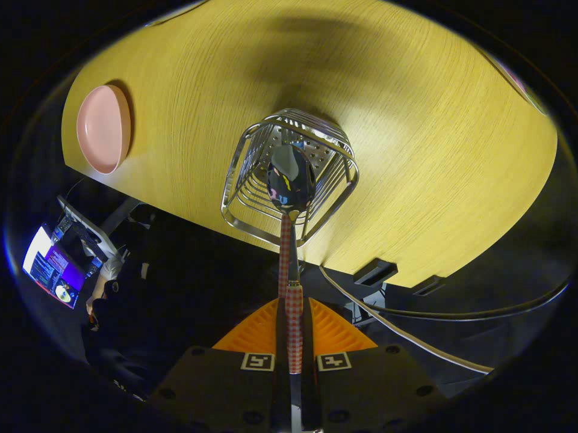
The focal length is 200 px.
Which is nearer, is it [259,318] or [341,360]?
[341,360]

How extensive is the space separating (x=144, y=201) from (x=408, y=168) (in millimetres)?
464

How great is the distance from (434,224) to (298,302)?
0.787 ft

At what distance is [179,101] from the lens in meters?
0.176

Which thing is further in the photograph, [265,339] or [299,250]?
[299,250]

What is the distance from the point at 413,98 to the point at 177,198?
1.226ft

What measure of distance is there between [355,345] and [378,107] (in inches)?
8.48

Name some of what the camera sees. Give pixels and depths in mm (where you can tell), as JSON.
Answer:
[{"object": "spoon", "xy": [292, 180]}, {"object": "yellow wood-grain table", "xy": [417, 150], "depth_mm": 169}, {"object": "wire cutlery holder", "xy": [249, 199]}, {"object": "lit laptop screen", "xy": [52, 267]}]

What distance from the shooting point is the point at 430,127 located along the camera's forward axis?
0.144m

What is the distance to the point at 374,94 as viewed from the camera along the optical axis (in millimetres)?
140

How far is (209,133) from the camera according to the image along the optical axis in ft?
0.683

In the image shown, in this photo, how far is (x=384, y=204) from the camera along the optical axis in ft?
0.757

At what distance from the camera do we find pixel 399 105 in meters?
0.140

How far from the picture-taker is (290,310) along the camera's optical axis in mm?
114

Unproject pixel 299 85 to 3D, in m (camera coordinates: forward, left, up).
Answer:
(0.151, -0.009, 0.146)

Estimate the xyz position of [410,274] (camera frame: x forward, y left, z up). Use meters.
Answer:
(0.325, -0.242, -0.131)

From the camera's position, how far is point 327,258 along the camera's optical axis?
0.335 metres
